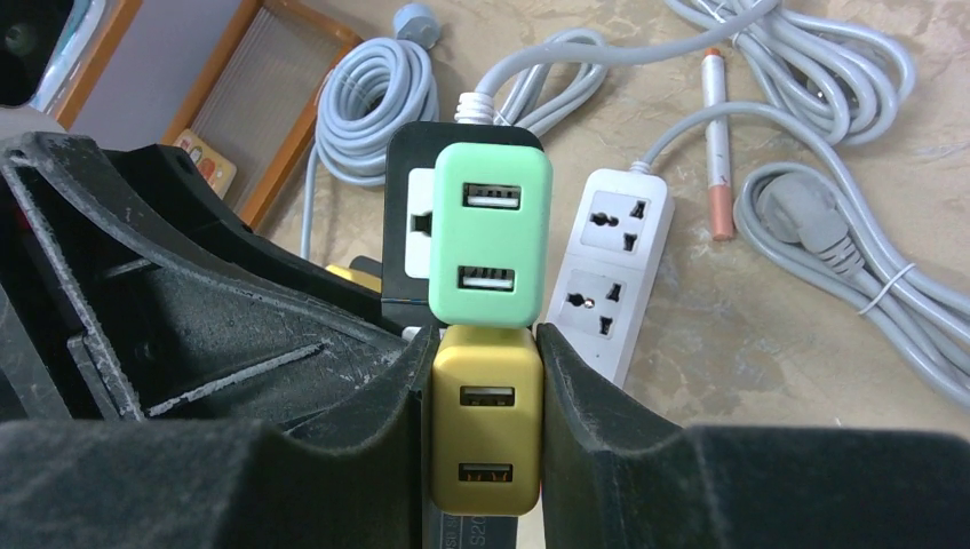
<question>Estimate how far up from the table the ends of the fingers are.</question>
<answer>Approximately 0.177 meters.</answer>
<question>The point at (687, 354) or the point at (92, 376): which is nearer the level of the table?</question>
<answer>The point at (687, 354).</answer>
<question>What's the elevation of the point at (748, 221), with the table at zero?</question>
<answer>Approximately 0.017 meters.</answer>
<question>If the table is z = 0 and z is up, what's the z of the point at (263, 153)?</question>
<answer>Approximately 0.000 meters.</answer>
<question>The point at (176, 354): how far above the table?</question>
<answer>Approximately 0.219 meters.</answer>
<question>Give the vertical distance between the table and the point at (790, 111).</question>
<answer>Approximately 0.020 meters.</answer>
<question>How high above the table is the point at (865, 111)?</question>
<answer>Approximately 0.026 meters.</answer>
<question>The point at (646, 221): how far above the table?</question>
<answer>Approximately 0.034 meters.</answer>
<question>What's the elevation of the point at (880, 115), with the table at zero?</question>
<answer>Approximately 0.021 meters.</answer>
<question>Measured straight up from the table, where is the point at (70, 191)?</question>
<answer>Approximately 0.252 meters.</answer>
